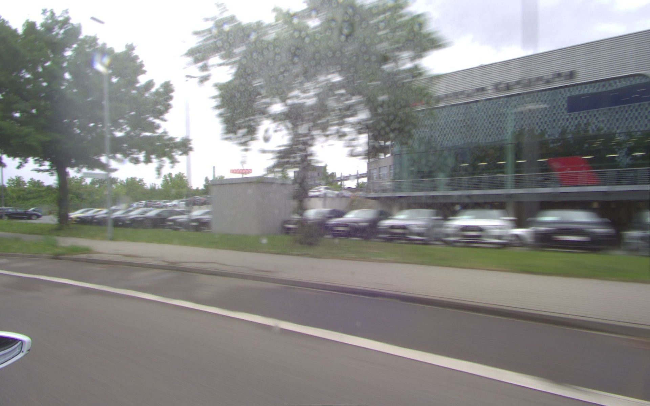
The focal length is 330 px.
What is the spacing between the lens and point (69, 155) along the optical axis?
22.7 metres

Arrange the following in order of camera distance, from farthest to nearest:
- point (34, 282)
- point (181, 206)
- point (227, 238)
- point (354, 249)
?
1. point (181, 206)
2. point (227, 238)
3. point (354, 249)
4. point (34, 282)

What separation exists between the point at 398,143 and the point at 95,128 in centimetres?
2471

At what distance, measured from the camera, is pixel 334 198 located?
34.5 metres

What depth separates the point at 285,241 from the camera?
12.6 meters

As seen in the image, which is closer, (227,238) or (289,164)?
(289,164)

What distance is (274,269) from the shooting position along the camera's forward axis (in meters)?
8.04

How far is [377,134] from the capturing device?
9.61 m

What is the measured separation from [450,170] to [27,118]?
7322cm

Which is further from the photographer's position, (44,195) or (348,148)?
(44,195)

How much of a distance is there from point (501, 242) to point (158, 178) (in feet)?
70.5

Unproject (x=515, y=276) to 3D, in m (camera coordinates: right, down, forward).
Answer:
(3.79, 1.30, 6.65)

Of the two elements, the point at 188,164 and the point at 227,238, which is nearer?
the point at 227,238

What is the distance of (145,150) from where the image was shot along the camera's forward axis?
25.3 m

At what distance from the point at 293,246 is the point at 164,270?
4070mm

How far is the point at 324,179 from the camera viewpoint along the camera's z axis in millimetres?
47470

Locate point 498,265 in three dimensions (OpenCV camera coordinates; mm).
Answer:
(3847, 1207, 7376)

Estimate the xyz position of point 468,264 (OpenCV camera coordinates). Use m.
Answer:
(3.33, 1.22, 7.72)

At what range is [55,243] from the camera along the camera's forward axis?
12.8 metres

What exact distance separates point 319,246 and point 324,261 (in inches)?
82.4

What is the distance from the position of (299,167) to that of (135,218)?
17119 millimetres

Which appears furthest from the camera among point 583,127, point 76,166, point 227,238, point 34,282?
point 583,127

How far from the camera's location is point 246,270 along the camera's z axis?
8017mm
